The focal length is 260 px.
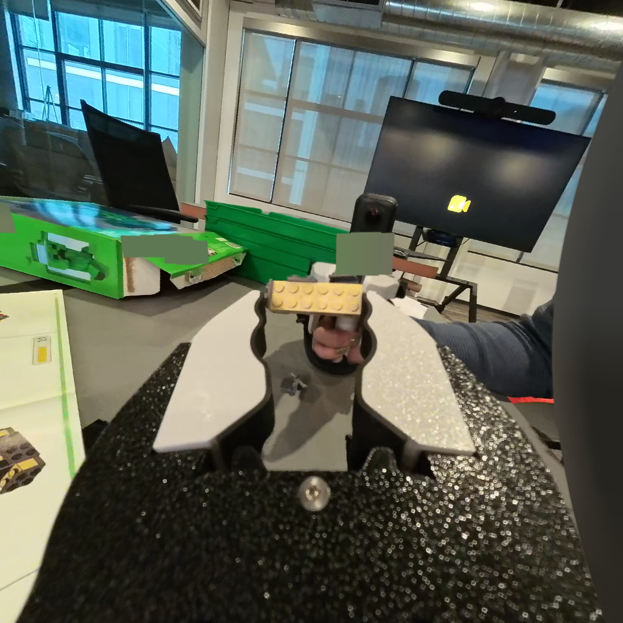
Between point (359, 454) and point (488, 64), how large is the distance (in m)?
4.665

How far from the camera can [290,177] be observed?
3993 millimetres

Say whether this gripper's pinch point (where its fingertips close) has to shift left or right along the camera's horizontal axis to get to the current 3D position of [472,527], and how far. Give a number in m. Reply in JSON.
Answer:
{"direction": "right", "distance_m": 0.027}

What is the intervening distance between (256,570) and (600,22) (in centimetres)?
429.3

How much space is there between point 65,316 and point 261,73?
4741mm

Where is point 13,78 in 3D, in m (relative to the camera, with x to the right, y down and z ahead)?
(-4.093, -3.197, 3.590)

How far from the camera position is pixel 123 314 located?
304 millimetres

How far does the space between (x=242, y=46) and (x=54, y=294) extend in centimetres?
480.4

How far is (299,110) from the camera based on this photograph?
370.0cm

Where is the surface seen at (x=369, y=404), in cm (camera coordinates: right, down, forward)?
(1.6, 2.5, 7.1)

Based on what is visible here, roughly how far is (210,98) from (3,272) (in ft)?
14.354

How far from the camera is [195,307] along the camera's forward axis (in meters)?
0.362

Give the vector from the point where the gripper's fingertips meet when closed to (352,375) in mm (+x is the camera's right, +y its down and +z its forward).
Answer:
(45, 81, 149)

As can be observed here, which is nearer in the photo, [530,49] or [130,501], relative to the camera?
[130,501]

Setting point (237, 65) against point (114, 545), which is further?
point (237, 65)

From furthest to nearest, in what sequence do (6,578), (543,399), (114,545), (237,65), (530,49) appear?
1. (237,65)
2. (530,49)
3. (543,399)
4. (6,578)
5. (114,545)

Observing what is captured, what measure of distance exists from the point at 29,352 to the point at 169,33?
524.7 cm

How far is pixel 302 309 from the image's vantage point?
134 mm

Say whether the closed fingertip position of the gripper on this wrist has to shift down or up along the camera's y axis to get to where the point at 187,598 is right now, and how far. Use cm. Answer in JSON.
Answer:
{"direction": "down", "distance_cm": 5.1}

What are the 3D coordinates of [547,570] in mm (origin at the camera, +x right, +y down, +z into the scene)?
(39, 43, 44)

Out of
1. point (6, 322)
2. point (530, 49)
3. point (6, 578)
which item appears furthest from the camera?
point (530, 49)

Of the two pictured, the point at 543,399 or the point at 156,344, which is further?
the point at 543,399

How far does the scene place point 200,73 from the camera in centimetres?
342.5

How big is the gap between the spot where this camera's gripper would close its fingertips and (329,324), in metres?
0.122

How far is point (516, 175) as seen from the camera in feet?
7.562

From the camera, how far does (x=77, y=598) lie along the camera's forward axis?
0.038m

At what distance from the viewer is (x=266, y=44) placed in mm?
3515
